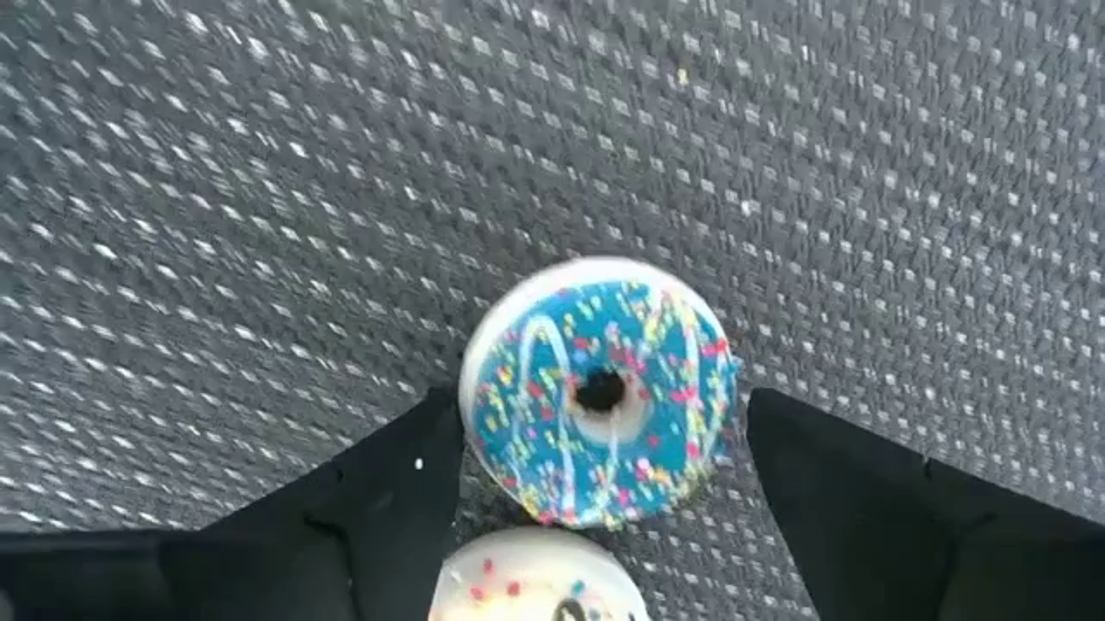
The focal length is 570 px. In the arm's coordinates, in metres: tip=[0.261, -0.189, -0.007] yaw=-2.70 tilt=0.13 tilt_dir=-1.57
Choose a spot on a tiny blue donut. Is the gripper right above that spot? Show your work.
Tiny blue donut: at (599, 371)
Spot straight below the gripper: (607, 412)
Offset right in the picture ≈ -0.002 m
Offset up in the picture ≈ 0.011 m
Picture right, in the arm's axes = (cos(yaw), sin(yaw)) = (cos(-2.70), sin(-2.70)) = (-0.904, -0.427)
Picture up, in the arm's axes = (-sin(yaw), cos(yaw)) = (0.427, -0.904)
Move = offset right × picture right + offset up × picture up = -0.002 × (-0.904, -0.427) + 0.011 × (0.427, -0.904) = (0.007, -0.009) m
Target = tip + move = (0.261, -0.189) + (0.007, -0.009) = (0.268, -0.198) m
Distance to move = √(0.007² + (-0.009)²) = 0.011 m
Lined up (within 0.02 m)? 0.011 < 0.02, so yes
